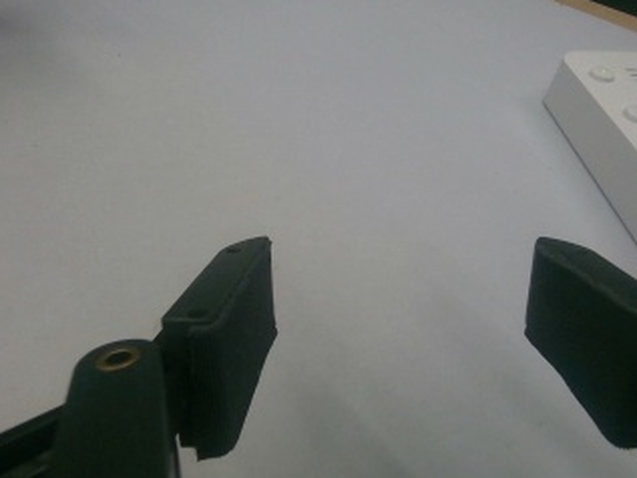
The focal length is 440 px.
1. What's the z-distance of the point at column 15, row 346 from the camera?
164 millimeters
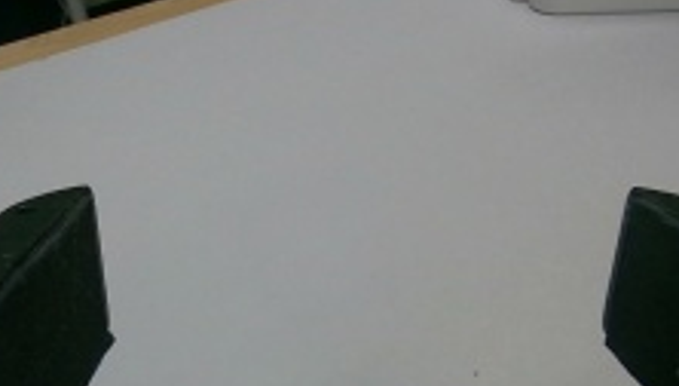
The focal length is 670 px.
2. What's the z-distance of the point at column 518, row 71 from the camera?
383 millimeters
